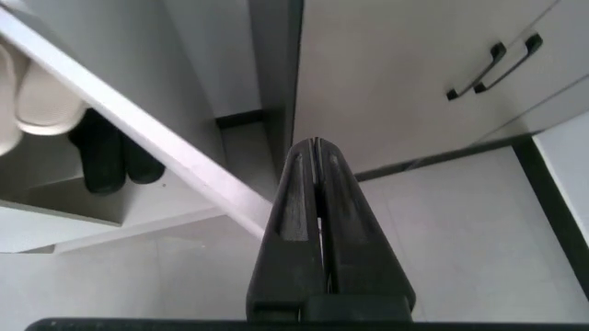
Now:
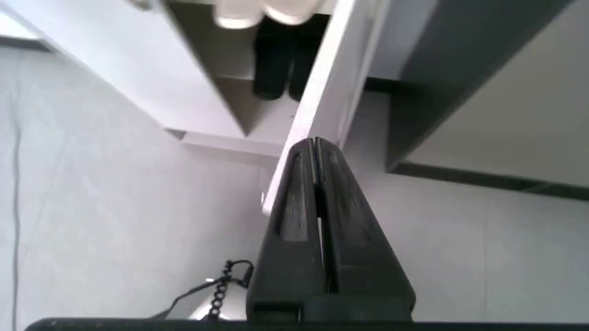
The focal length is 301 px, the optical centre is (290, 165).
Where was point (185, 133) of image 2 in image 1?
[54, 246]
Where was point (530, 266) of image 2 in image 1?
[438, 231]
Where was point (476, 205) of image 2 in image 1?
[375, 196]
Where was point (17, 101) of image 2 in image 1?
out of view
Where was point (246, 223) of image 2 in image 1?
[162, 310]
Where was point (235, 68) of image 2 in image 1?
[59, 170]
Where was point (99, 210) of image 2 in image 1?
out of view
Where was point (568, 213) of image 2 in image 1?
[448, 173]
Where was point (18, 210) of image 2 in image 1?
out of view
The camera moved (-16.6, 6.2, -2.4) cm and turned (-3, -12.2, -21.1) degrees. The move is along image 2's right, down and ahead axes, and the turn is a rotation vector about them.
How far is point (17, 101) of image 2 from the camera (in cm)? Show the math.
Same point in image 1: out of view, so can't triangulate
Depth by eye ≈ 112.8 cm
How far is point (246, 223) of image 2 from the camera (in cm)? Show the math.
Same point in image 1: (162, 310)
Lens distortion: small
Corrected for the turn = (162, 310) rotated by (3, 12.2, 21.1) degrees = (197, 242)
Parallax in x = 197 - 246 = -49 px
Pixels from centre = 197 - 290 = -93 px
Depth = (focal length · move right - pixels from centre · move ahead) / parallax = (301 · (-16.6) - (-93) · (-2.4)) / (-49) = (-4996.6 - 223.2) / (-49) = -5219.8 / (-49) = 106.5 cm
